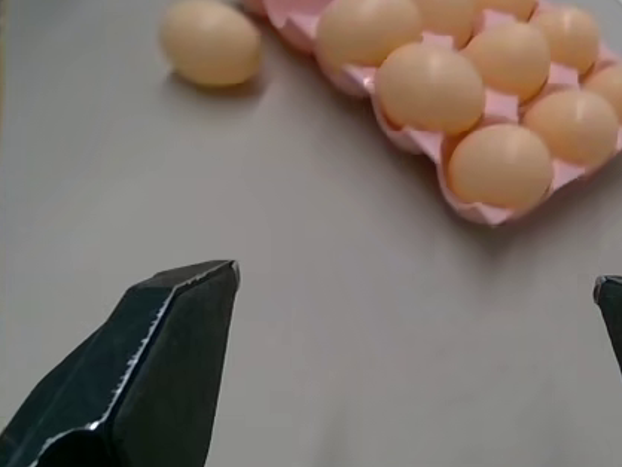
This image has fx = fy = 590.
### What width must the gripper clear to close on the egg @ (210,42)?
0.045 metres

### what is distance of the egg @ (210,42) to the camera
0.267 metres

